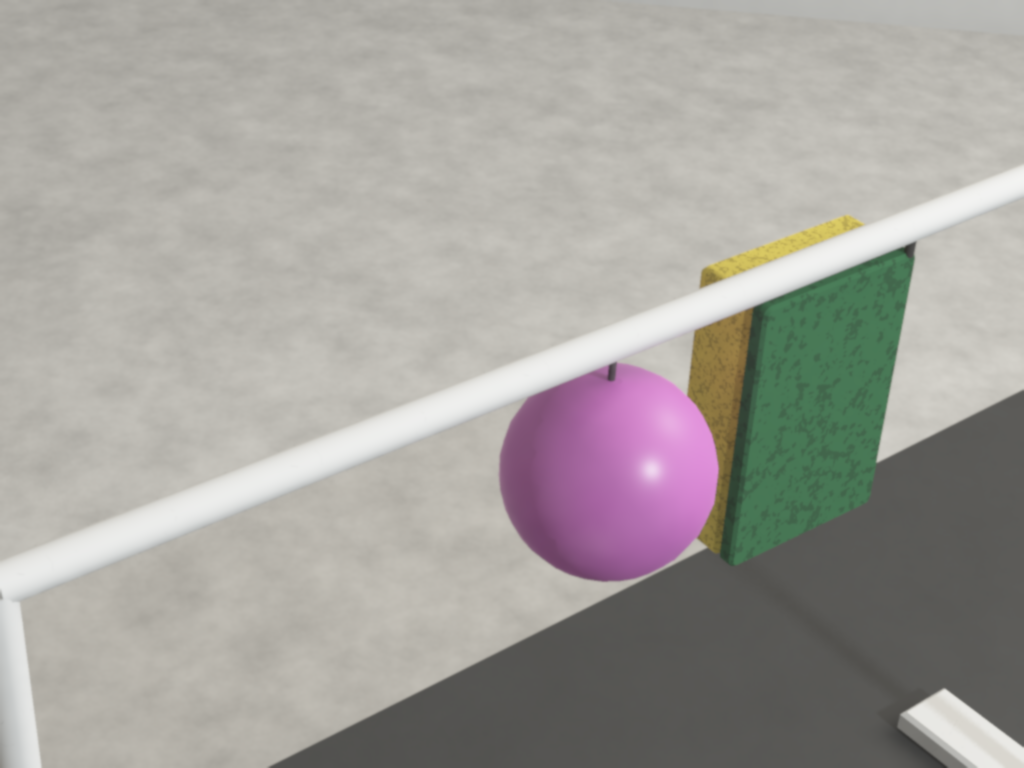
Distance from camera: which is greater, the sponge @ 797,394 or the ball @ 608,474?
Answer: sponge
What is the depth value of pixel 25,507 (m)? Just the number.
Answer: 1.93
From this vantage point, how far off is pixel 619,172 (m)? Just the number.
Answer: 2.62
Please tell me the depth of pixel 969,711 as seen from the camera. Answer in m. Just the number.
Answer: 0.85
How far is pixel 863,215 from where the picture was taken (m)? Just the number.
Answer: 2.55
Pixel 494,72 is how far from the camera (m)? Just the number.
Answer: 2.87
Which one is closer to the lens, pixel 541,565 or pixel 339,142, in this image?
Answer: pixel 541,565
